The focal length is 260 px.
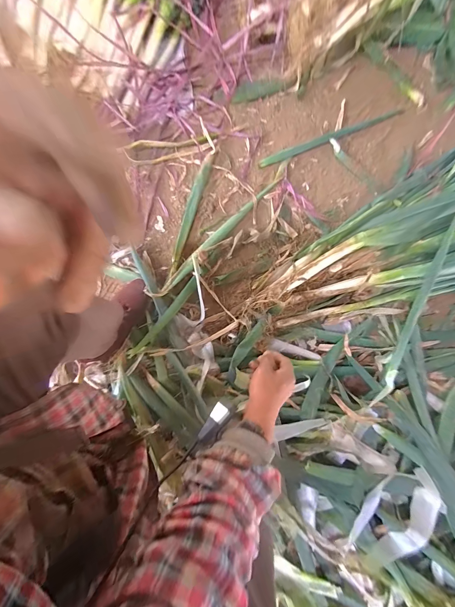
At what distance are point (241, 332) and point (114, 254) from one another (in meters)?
0.406

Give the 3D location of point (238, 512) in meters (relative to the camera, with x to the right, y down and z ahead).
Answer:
(0.011, 0.214, 0.271)

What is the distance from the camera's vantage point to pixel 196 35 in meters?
0.903

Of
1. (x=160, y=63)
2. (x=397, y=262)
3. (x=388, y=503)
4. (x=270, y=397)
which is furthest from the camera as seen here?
(x=160, y=63)

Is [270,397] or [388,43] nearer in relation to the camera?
[270,397]

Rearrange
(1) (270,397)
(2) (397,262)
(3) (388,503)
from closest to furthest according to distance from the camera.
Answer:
(1) (270,397) → (3) (388,503) → (2) (397,262)

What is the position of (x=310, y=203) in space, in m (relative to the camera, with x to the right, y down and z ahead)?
(0.244, -0.292, 0.770)

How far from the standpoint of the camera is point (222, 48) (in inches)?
30.88

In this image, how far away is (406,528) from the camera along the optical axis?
51.0cm

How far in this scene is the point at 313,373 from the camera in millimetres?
649

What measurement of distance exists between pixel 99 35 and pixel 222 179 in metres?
0.507

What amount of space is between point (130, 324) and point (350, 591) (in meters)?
0.749

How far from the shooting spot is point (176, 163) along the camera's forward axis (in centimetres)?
76.7

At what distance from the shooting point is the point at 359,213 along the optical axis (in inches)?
27.21

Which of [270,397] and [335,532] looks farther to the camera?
[335,532]

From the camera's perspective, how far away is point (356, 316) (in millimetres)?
711

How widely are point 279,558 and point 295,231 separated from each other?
0.784m

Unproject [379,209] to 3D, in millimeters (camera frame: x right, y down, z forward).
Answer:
(405, -250, 702)

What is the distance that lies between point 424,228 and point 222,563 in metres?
0.815

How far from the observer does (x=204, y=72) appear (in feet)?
2.694

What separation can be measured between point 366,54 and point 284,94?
0.959 feet

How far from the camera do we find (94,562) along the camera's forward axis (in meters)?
0.312

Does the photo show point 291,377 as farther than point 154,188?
No
